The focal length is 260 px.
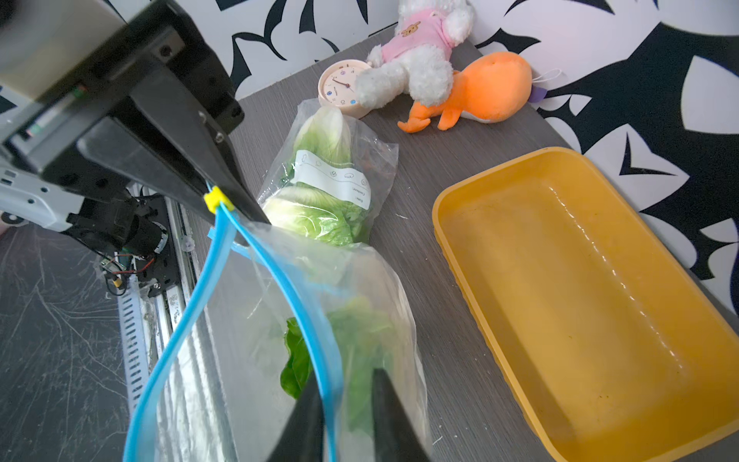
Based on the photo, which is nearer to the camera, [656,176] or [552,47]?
[656,176]

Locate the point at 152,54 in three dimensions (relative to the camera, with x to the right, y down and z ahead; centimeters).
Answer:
(-9.8, -8.1, 12.5)

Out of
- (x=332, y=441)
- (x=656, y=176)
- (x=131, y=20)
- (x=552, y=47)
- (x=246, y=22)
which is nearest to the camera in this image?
(x=332, y=441)

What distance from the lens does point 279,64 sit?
0.655 metres

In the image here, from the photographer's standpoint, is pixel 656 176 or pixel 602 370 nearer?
pixel 602 370

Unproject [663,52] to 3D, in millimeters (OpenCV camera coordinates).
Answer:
(390, -212, 328)

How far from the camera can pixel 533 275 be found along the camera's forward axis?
1.283 feet

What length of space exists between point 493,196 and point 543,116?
213mm

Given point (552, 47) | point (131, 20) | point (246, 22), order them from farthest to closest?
1. point (246, 22)
2. point (552, 47)
3. point (131, 20)

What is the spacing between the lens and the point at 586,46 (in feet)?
1.304

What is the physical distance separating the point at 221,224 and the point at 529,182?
1.554 ft

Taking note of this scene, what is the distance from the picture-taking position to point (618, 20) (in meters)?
0.354

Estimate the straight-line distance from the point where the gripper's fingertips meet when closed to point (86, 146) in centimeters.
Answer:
14.9

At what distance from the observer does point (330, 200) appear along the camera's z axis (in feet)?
1.241

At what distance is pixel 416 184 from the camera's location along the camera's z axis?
478 millimetres

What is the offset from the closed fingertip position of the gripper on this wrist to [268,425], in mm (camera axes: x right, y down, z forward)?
(-127, 209, 280)

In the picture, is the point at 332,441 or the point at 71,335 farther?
the point at 71,335

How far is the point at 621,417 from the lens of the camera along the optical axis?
12.45 inches

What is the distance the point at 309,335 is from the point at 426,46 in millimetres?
524

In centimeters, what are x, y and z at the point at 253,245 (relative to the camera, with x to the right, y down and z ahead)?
(-3.9, 0.4, 10.1)

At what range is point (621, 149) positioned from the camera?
407mm

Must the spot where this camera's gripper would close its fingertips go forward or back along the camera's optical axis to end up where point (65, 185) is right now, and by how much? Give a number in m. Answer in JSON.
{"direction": "forward", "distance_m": 0.028}

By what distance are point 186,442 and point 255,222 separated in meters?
0.433

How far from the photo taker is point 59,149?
4.48 inches

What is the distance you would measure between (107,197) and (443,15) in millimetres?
575

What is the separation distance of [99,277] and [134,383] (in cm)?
20.5

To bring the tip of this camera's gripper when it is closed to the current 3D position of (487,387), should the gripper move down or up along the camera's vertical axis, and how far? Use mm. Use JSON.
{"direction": "down", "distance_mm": 149}
